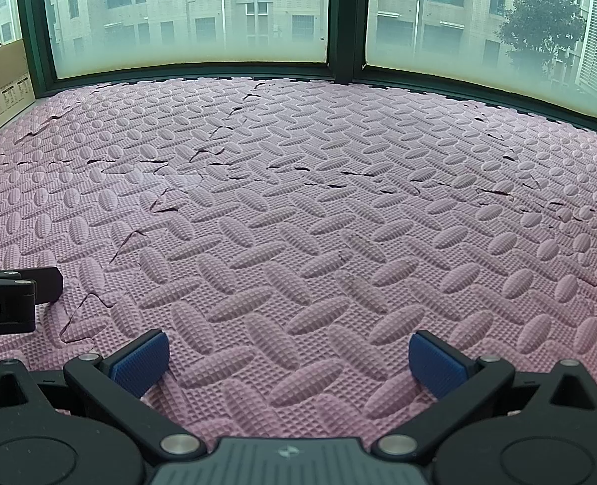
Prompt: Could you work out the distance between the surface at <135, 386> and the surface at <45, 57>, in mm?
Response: From the surface at <135, 386> to the surface at <45, 57> it is 774mm.

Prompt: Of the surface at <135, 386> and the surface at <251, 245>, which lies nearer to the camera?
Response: Checking the surface at <135, 386> against the surface at <251, 245>, the one with less depth is the surface at <135, 386>.

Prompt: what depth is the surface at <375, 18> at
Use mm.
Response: The distance between the camera and the surface at <375, 18> comes out to 477mm.

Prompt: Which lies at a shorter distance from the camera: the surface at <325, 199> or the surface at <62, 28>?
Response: Measured from the camera, the closer of the surface at <325, 199> and the surface at <62, 28> is the surface at <325, 199>.

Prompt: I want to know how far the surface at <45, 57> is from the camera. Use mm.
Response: From where the picture was taken, the surface at <45, 57> is about 553mm away.

